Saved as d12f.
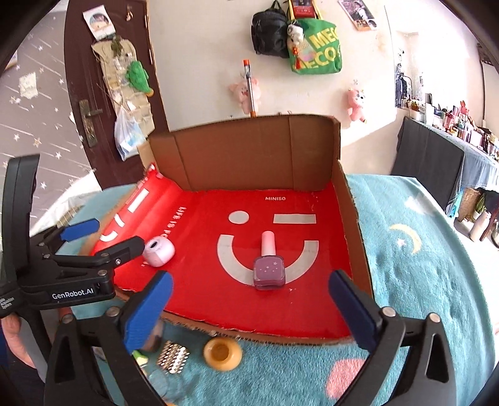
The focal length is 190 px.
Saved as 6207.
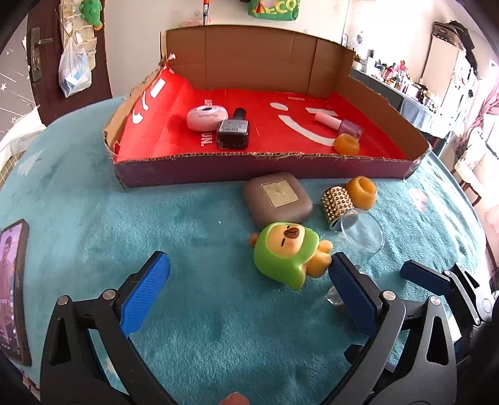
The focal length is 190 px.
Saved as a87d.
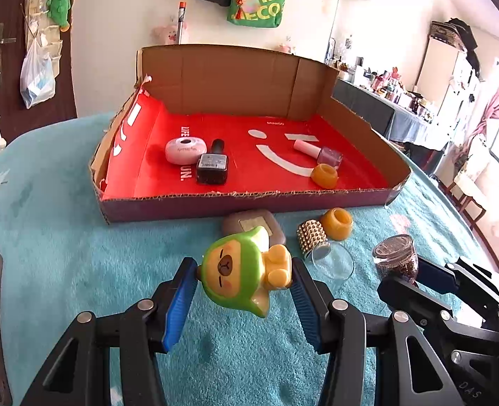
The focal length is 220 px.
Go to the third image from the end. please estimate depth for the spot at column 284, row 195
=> 33.6cm
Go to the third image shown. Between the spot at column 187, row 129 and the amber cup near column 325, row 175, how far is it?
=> 22.4cm
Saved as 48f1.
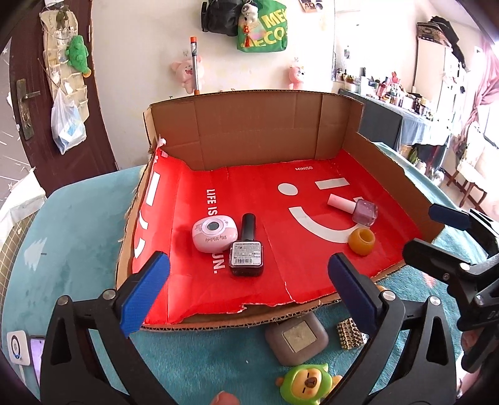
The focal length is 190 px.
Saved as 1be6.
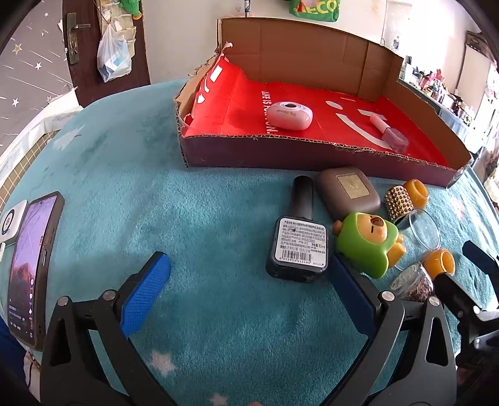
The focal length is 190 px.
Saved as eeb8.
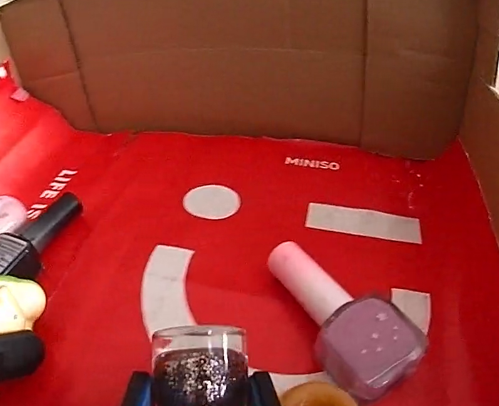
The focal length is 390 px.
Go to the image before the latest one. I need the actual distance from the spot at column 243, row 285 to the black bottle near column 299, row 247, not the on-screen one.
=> 3.9cm
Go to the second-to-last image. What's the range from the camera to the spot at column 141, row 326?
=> 8.2cm
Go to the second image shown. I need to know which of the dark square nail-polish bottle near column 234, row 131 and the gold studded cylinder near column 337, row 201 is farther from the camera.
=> The dark square nail-polish bottle
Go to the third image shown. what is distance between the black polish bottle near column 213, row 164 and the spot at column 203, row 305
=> 14.6cm
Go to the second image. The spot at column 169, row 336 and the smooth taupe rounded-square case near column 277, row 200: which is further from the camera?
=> The smooth taupe rounded-square case near column 277, row 200
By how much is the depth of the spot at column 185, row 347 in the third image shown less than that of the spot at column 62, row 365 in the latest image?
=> 2.1cm
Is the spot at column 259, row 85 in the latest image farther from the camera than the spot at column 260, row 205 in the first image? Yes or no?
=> No
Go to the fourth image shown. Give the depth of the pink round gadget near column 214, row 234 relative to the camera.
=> 20.2cm
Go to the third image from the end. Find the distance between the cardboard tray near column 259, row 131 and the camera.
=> 30.9cm
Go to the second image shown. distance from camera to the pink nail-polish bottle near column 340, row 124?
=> 25.2cm
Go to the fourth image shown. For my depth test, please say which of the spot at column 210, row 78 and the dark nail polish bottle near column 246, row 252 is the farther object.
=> The spot at column 210, row 78
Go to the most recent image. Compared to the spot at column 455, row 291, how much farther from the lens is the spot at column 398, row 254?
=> 2.7cm
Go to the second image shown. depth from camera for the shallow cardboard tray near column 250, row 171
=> 16.1cm
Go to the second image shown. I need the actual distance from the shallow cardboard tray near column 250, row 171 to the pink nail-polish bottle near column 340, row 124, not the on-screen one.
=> 18.8cm
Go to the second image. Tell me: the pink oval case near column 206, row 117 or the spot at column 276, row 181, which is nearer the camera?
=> The spot at column 276, row 181
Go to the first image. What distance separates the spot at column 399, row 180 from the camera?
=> 33.7cm
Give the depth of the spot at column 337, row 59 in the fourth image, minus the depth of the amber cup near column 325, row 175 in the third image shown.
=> 87.2cm
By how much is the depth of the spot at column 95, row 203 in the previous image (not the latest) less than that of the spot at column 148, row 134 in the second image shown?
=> 4.6cm
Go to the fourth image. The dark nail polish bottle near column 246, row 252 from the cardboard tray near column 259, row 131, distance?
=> 20.7cm
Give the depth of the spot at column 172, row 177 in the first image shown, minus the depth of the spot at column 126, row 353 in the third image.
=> 33.5cm
